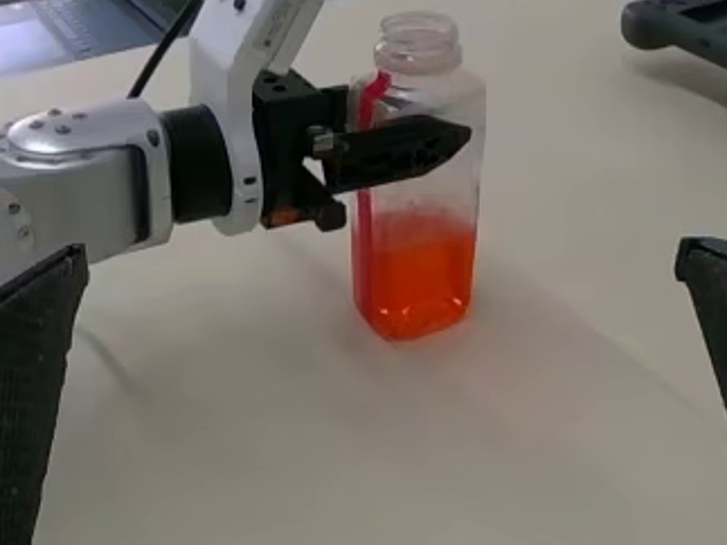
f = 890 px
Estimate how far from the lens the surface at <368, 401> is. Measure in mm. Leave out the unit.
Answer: 417
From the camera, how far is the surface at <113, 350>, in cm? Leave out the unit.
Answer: 43.7
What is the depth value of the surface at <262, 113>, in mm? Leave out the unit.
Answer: 364
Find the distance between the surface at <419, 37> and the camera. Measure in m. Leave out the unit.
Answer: 0.383
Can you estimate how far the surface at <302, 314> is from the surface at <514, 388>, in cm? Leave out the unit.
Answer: 11.3
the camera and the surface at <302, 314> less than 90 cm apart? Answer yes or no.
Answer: Yes.
